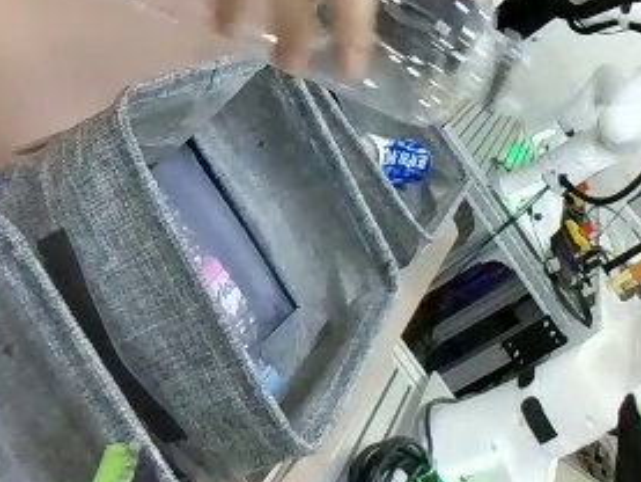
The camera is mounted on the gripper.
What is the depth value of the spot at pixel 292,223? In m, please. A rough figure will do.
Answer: The depth is 0.68 m.
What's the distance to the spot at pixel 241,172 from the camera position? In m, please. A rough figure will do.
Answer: I'd estimate 0.67 m.
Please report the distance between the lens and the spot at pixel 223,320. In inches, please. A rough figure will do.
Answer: Around 16 in.
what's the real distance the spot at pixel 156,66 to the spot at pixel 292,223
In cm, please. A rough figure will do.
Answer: Around 18 cm.
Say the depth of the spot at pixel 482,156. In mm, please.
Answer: About 2146 mm from the camera.
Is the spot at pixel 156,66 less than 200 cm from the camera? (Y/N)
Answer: Y
